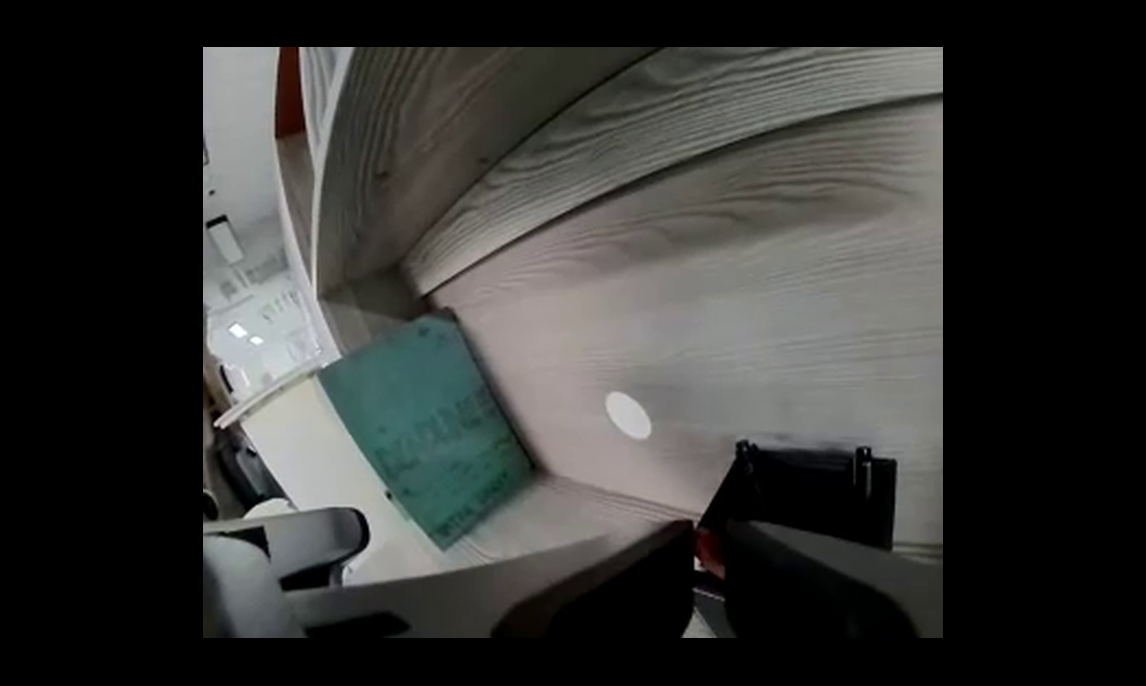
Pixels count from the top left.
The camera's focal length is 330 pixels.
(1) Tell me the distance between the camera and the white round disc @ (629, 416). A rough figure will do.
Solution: 11 in
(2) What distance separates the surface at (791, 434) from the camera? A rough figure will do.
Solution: 7 in
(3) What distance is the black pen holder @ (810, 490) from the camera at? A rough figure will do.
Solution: 5 in
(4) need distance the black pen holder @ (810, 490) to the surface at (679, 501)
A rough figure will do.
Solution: 7 in
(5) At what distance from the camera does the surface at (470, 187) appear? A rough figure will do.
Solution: 10 in
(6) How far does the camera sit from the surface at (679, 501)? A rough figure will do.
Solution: 11 in
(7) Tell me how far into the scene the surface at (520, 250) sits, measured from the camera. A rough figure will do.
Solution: 11 in
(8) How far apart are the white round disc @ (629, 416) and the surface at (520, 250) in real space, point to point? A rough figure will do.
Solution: 6 in
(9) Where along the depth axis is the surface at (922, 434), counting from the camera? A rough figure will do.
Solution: 4 in
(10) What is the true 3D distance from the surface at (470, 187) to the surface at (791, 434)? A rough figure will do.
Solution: 12 in
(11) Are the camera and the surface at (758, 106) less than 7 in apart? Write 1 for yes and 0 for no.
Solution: 1
